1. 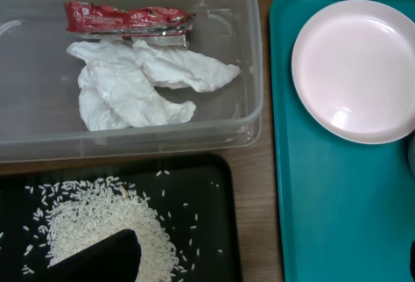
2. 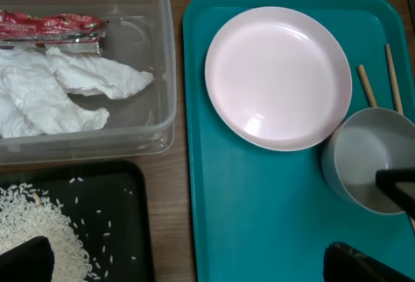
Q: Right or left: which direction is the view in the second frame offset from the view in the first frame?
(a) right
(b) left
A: (a)
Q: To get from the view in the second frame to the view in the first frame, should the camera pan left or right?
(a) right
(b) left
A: (b)
